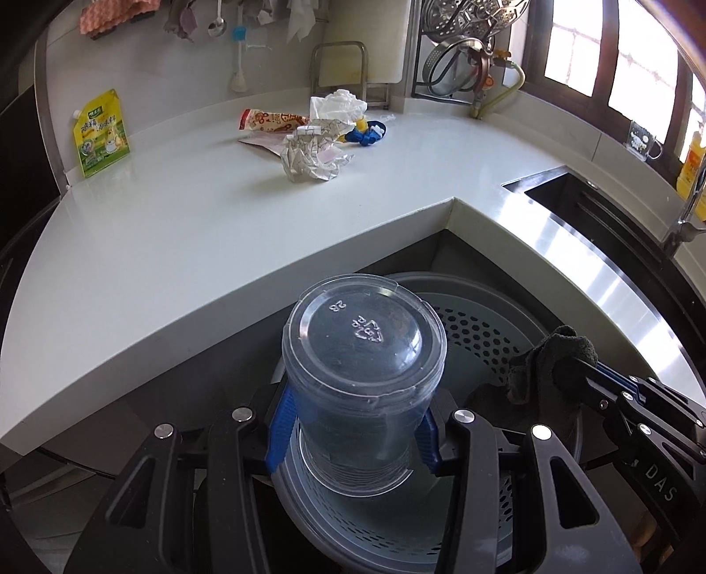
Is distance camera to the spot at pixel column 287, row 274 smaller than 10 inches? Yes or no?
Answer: yes
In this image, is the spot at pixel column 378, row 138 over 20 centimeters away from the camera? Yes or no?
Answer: yes
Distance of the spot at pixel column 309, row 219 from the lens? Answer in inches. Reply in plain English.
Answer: The distance from the camera to the spot at pixel column 309, row 219 is 7.5 inches.
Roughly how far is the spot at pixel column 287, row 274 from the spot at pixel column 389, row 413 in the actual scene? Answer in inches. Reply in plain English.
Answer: The segment joining the spot at pixel column 287, row 274 and the spot at pixel column 389, row 413 has a length of 4.6 inches.
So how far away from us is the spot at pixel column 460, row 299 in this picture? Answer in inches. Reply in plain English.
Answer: Measured from the camera, the spot at pixel column 460, row 299 is 10.1 inches away.
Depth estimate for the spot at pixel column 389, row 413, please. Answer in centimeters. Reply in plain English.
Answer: The range from the camera to the spot at pixel column 389, row 413 is 6.7 centimeters.
